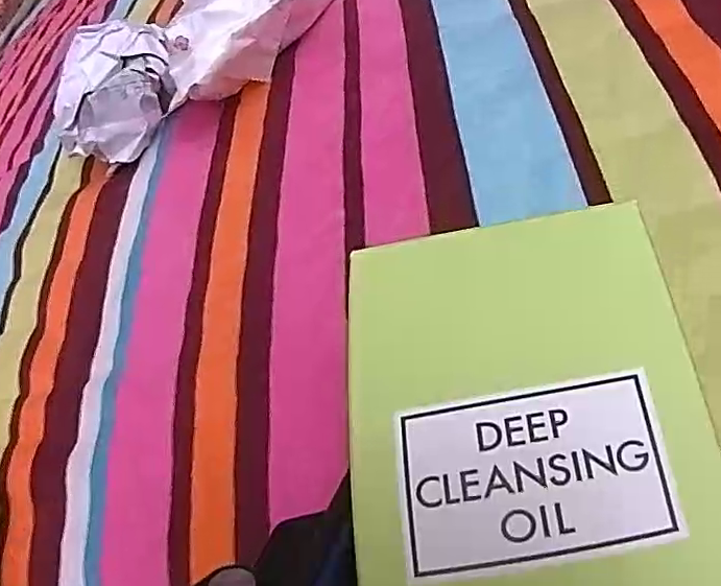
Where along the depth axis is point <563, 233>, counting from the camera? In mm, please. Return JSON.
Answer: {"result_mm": 107}
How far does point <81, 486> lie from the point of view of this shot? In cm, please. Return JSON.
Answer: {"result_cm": 19.6}
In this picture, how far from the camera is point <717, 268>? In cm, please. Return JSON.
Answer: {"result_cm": 13.9}
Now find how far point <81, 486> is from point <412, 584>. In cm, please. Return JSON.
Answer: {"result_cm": 15.6}
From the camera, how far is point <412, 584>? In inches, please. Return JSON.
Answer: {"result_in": 3.2}
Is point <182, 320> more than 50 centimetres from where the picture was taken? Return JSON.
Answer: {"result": false}
